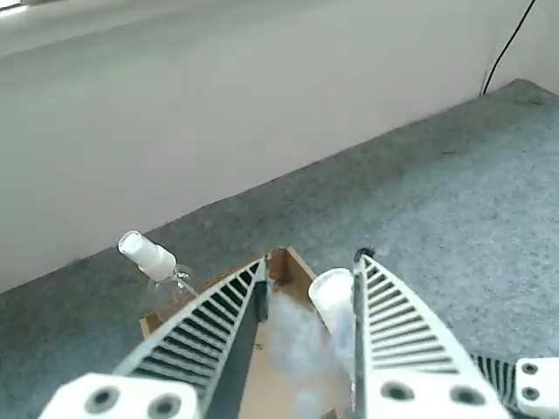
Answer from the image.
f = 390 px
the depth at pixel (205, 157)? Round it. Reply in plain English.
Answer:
Pixel (205, 157) has a depth from the camera of 48 centimetres.
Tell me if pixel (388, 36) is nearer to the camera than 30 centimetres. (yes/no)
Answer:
No
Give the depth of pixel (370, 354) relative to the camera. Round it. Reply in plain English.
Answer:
The camera sees pixel (370, 354) at a depth of 8 centimetres.
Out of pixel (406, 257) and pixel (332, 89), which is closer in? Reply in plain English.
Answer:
Measured from the camera, the closer of pixel (406, 257) and pixel (332, 89) is pixel (406, 257).
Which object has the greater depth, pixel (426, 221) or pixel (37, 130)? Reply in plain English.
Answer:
When pixel (426, 221) and pixel (37, 130) are compared by camera distance, the farther is pixel (426, 221).
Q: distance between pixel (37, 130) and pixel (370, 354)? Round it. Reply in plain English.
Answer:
The real-world distance between pixel (37, 130) and pixel (370, 354) is approximately 41 centimetres.
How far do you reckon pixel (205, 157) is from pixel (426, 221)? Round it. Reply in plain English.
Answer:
The distance from pixel (205, 157) to pixel (426, 221) is 27 centimetres.
